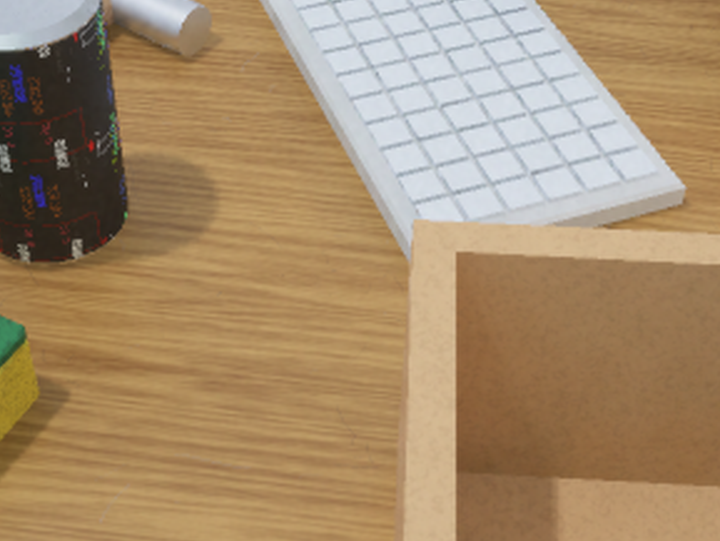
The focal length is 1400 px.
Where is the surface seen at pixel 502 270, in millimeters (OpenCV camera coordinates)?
(45, 0, 448)

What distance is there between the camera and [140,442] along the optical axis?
0.537 metres

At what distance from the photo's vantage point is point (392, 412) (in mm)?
550

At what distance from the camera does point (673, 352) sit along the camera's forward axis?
18.62 inches

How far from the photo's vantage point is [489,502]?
51.8cm

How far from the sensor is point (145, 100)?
2.229ft

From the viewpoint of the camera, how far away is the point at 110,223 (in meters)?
0.600

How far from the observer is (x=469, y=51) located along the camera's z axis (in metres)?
0.685

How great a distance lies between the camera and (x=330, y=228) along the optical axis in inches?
24.44

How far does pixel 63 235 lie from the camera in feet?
1.920
